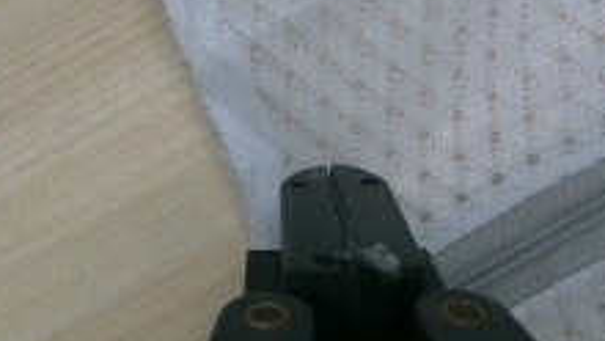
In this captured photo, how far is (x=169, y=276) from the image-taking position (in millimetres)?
113

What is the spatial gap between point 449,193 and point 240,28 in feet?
0.166

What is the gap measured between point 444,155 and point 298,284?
0.178ft

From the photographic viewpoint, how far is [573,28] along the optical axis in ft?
0.402

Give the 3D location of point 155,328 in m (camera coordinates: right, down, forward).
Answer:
(-0.028, 0.030, 0.112)

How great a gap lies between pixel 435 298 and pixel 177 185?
0.198 feet

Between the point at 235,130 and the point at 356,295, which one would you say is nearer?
the point at 356,295

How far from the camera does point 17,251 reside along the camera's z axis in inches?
4.42

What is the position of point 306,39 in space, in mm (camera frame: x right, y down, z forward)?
(1, -25, 116)

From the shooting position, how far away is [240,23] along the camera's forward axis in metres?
0.116

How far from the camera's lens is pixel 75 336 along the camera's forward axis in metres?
0.111

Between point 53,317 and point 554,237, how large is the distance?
0.093 metres

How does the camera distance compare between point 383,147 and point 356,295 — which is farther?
point 383,147

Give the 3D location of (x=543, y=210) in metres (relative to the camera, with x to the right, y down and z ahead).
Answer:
(0.043, 0.007, 0.109)

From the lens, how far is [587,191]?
11.9 cm

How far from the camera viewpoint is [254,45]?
11.5 centimetres

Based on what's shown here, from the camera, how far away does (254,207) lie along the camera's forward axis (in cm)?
11.5

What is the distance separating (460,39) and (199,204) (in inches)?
2.42

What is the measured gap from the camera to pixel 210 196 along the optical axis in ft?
0.378

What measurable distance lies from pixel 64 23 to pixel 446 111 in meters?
0.078

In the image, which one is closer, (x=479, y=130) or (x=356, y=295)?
(x=356, y=295)
